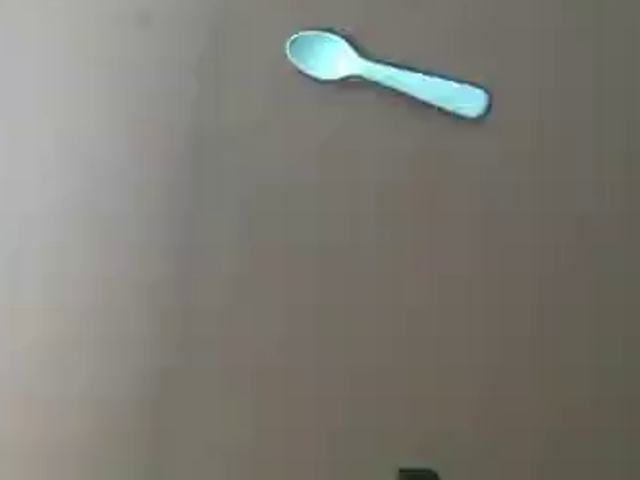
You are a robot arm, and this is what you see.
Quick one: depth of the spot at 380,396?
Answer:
63.5 cm
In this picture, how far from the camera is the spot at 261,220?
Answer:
58.4 cm
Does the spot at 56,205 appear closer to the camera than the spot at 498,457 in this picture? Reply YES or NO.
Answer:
YES
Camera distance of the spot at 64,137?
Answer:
54.9 cm
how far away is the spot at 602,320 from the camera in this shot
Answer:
63.9 cm
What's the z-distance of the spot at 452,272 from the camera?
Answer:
61.3 cm
